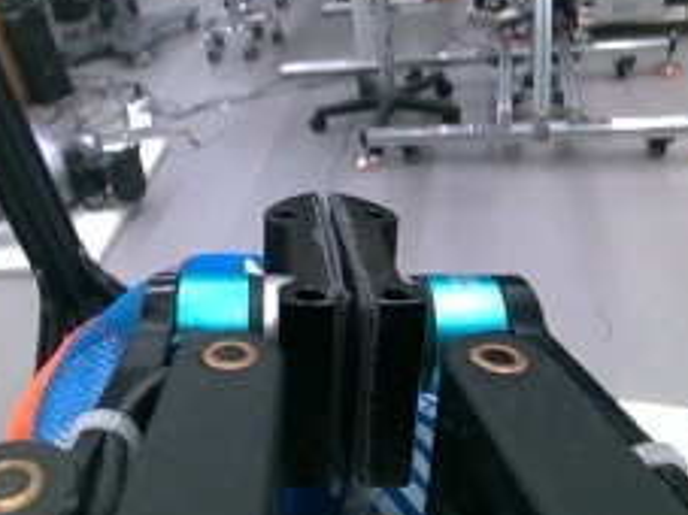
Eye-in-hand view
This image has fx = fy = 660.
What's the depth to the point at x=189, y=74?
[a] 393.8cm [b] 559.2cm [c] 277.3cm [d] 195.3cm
c
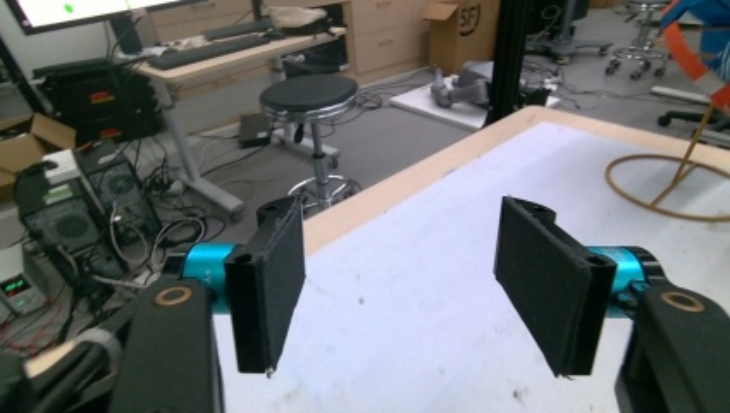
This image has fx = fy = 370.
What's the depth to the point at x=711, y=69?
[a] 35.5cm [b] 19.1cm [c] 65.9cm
a
